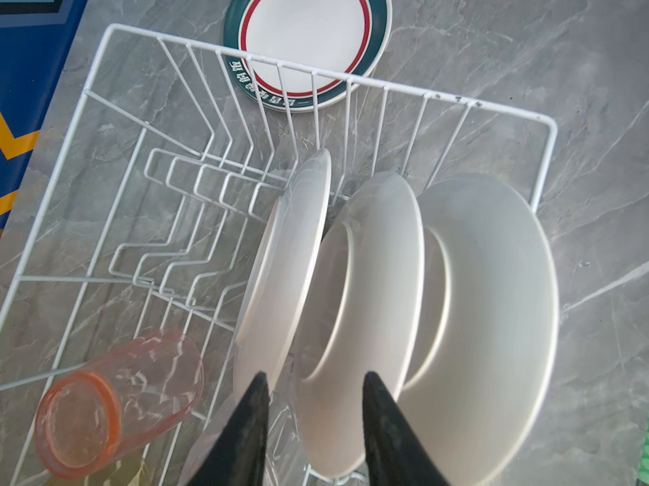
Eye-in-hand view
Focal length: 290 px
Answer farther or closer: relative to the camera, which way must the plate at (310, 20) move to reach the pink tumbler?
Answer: Closer.
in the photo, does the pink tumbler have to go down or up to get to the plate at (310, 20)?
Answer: Up.
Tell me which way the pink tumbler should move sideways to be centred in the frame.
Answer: Right.
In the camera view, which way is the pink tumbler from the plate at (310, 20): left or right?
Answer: Left.
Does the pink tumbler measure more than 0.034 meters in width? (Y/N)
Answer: Y.
